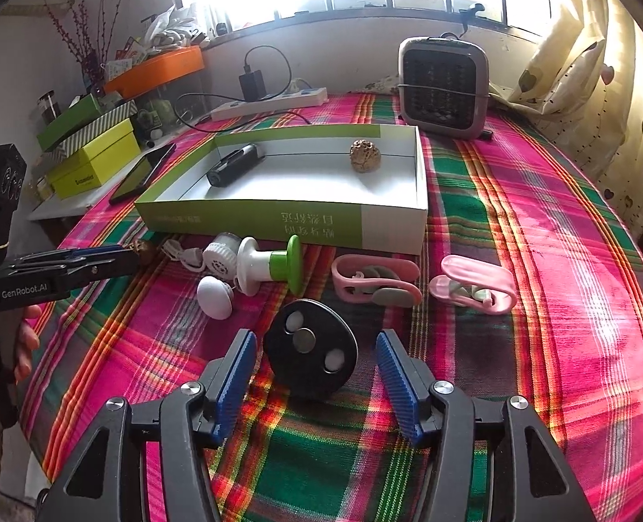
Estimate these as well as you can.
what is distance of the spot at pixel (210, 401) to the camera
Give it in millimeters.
about 69 mm

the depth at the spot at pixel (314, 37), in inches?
about 18.8 in

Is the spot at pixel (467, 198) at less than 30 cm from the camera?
yep

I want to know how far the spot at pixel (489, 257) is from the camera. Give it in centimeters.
about 15.5 cm

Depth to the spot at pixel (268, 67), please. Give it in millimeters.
about 552 mm

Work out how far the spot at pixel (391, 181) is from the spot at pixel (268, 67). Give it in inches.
about 22.5 in

